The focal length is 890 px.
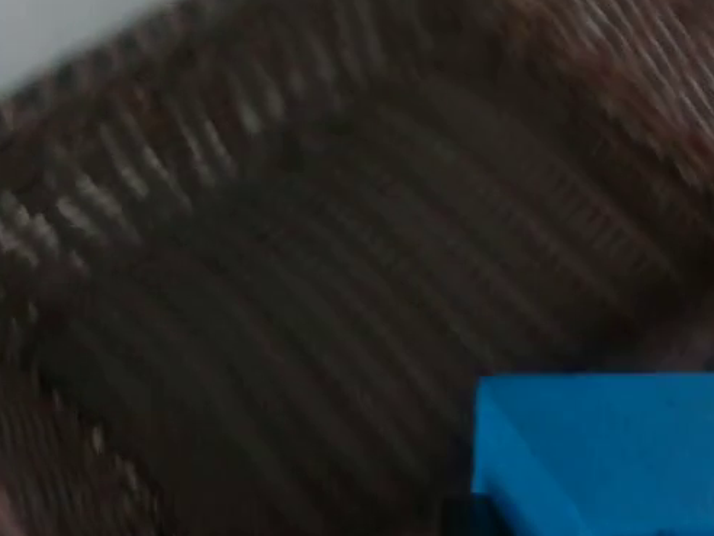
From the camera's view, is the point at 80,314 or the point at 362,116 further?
the point at 362,116

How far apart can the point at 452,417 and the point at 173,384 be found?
0.089m

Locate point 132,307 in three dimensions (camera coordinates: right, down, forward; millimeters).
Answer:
(-74, 13, 293)

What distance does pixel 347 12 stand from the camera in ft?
1.028

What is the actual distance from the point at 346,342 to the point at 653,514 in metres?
0.211

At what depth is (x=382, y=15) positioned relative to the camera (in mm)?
326

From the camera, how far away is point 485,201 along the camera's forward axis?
1.043 ft

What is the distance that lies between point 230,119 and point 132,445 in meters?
0.113

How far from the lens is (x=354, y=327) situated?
293 millimetres

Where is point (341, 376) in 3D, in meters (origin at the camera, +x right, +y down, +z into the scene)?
(-0.005, 0.035, 0.284)

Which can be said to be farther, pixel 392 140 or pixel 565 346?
pixel 392 140

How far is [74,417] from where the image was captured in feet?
0.902

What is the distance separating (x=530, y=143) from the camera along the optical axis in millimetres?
330

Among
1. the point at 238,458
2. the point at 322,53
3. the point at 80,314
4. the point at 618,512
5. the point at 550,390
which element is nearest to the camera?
the point at 618,512

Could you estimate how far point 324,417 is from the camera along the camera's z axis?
277 millimetres

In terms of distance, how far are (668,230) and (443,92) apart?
0.313 feet

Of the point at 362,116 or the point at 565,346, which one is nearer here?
the point at 565,346

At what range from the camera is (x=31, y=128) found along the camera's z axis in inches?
10.18

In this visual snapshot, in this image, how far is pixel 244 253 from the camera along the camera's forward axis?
11.99 inches

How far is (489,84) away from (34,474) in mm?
212

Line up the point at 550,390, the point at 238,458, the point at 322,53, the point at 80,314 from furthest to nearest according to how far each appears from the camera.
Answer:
1. the point at 322,53
2. the point at 80,314
3. the point at 238,458
4. the point at 550,390

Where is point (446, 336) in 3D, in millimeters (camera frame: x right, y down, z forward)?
(29, 22, 292)

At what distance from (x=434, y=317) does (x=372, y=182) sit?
0.187 ft
